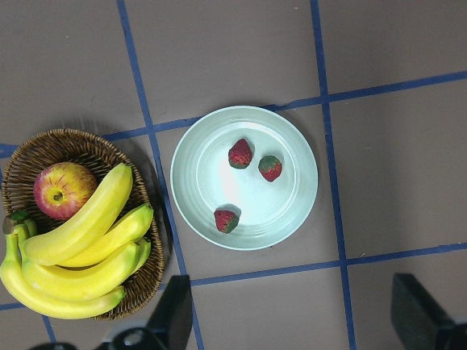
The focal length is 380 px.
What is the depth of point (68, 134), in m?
0.491
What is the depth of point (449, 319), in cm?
11.0
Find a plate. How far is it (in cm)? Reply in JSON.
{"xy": [273, 209], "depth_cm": 53.4}
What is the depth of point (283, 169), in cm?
51.7
